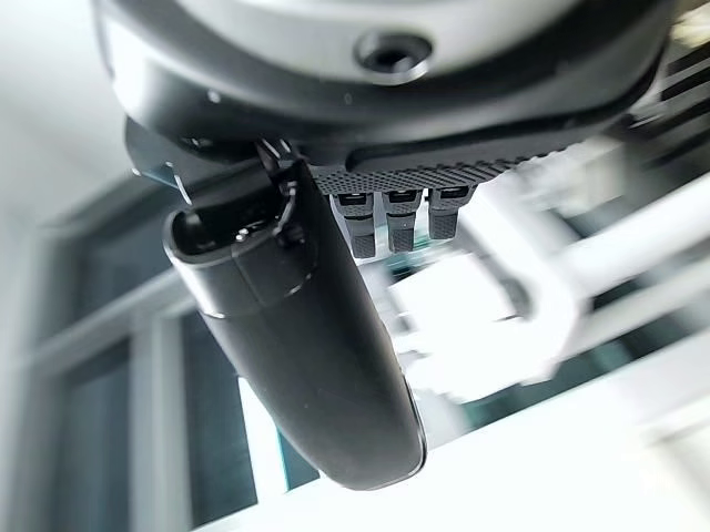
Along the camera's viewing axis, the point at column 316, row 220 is 6.6 cm out.
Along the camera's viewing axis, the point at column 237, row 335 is 7.1 cm out.
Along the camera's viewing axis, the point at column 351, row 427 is 8.7 cm out.
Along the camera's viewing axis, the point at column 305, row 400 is 8.1 cm out.
